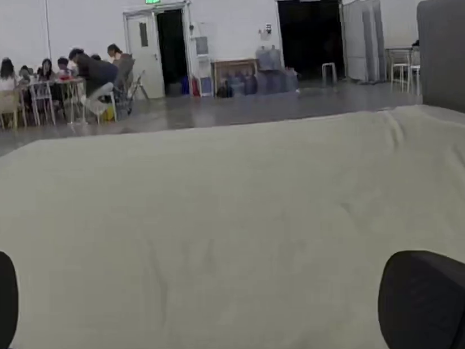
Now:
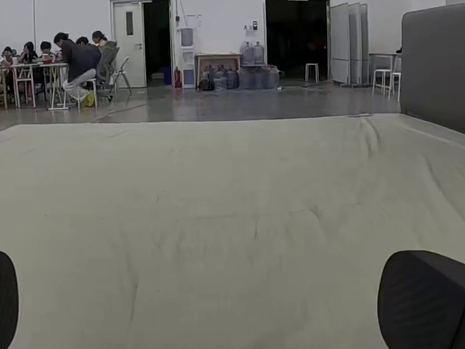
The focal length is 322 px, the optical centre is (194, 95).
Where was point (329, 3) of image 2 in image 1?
[341, 1]
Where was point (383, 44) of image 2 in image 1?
[399, 39]
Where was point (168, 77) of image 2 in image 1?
[186, 86]
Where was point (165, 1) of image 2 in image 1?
[178, 11]
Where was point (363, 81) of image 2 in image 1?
[380, 77]
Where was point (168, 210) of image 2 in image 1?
[193, 214]
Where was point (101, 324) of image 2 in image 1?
[128, 332]
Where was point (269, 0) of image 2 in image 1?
[281, 2]
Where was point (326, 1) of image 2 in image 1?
[338, 0]
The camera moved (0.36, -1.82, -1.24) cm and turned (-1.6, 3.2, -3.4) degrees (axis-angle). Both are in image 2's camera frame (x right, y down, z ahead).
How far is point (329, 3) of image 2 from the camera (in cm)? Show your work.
In image 1: (341, 1)
Lens distortion: too large to triangulate
Estimated depth ≈ 709.5 cm
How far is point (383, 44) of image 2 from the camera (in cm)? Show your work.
In image 1: (399, 39)
Lens distortion: too large to triangulate
Estimated depth ≈ 716.2 cm
